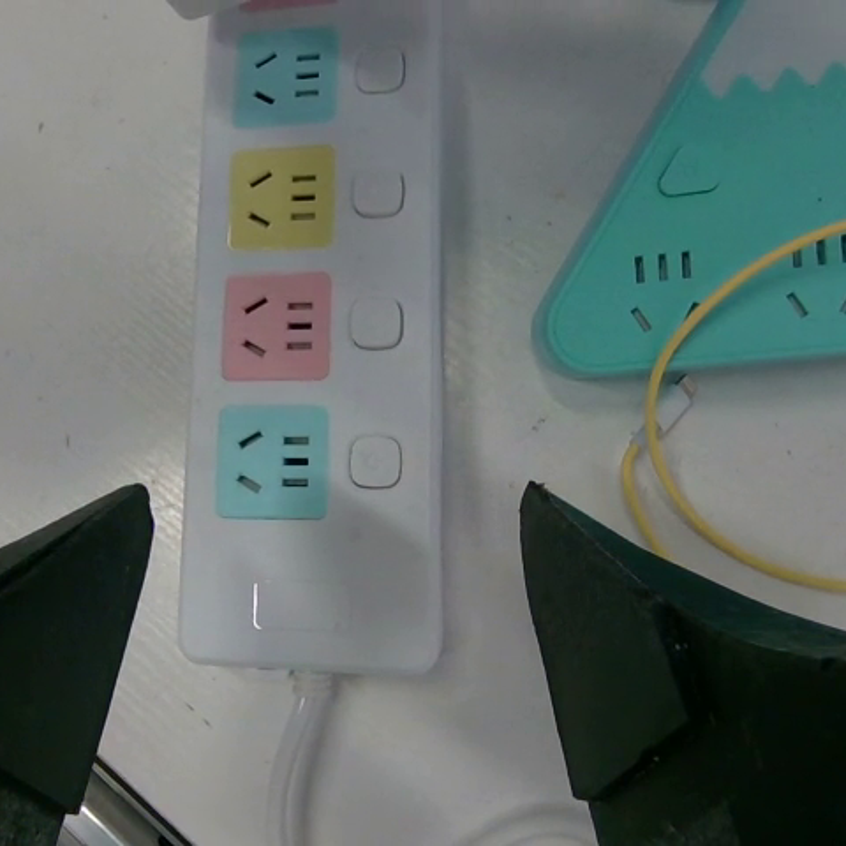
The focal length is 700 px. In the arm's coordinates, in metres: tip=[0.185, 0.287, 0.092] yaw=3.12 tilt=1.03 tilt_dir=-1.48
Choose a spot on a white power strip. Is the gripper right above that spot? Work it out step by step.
White power strip: at (312, 471)
Where the gripper would land: (372, 509)
Offset right in the picture ≈ -0.017 m
Offset up in the picture ≈ 0.012 m
Picture right, in the arm's axes = (cos(yaw), sin(yaw)) = (cos(3.12), sin(3.12)) = (-1.000, 0.022)
Picture up, in the arm's axes = (-sin(yaw), cos(yaw)) = (-0.022, -1.000)
Move = offset right × picture right + offset up × picture up = -0.017 × (-1.000, 0.022) + 0.012 × (-0.022, -1.000) = (0.017, -0.012) m
Target = tip + move = (0.185, 0.287) + (0.017, -0.012) = (0.202, 0.275) m
Length of the move = √(0.017² + (-0.012)²) = 0.021 m
Lined up (within 0.02 m)? 0.021 ≥ 0.02, so no
